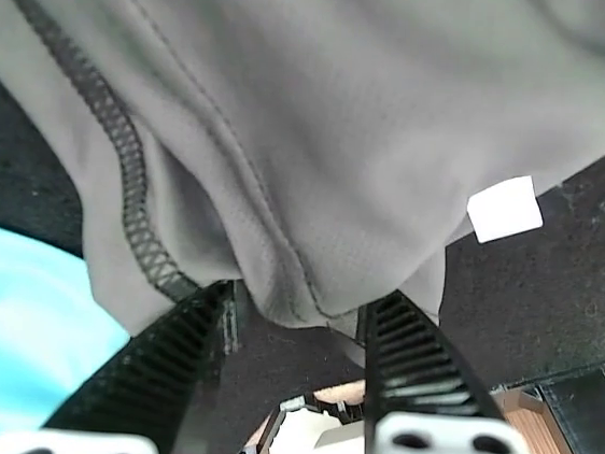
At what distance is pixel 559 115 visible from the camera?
11.8cm

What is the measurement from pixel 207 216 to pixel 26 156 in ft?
0.154

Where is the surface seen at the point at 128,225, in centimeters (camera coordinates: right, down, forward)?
(-4.4, 0.0, 12.4)

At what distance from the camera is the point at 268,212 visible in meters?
0.124

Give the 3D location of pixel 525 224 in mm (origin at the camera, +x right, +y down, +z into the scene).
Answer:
(66, -1, 147)

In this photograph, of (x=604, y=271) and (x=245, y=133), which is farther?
(x=604, y=271)

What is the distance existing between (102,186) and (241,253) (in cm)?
3.8

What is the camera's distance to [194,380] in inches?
3.67

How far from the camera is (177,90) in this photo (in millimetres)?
108

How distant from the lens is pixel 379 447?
0.251 ft

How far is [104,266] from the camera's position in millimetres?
127

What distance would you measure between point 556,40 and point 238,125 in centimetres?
7.4

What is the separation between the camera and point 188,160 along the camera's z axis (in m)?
0.116

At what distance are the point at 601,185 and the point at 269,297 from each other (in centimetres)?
9.9

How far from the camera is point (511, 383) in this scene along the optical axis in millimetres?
205

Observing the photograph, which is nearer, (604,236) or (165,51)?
(165,51)

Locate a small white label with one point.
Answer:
(505, 209)

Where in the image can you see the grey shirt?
(309,130)

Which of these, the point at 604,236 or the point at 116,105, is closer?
the point at 116,105
